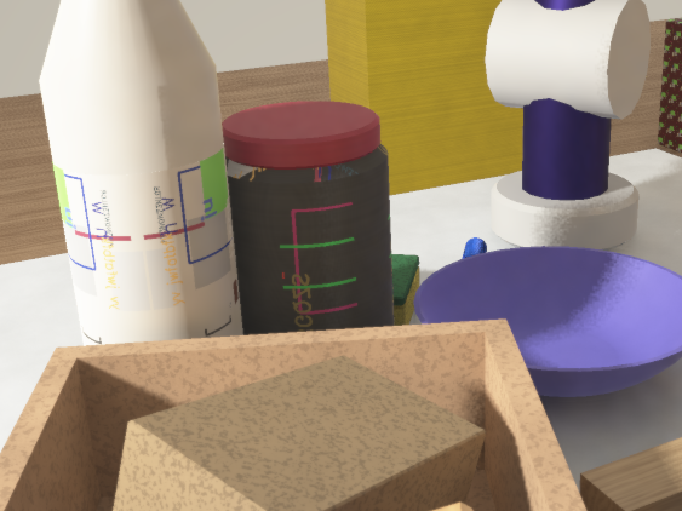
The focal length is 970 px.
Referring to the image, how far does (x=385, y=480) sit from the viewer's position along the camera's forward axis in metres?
0.31

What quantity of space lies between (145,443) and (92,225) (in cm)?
14.7

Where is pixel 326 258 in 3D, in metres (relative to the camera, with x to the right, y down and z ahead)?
(-0.007, 0.001, 0.476)

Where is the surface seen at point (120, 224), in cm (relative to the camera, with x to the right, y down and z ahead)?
(-9.4, -1.3, 42.2)

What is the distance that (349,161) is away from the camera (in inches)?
18.53

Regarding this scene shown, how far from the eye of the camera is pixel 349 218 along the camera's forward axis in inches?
18.66

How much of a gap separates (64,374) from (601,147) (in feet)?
1.41

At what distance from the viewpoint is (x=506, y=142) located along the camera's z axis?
8.343 feet

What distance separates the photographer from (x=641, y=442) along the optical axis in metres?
0.47

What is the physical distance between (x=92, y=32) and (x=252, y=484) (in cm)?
20.8

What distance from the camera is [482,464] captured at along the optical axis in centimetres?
45.1

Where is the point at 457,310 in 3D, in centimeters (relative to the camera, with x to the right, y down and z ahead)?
(6.9, 3.3, 57.6)

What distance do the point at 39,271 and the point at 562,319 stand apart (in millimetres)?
377

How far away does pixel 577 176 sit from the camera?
0.69 m

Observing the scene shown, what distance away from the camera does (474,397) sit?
0.44 metres

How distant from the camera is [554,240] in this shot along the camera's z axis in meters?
0.69
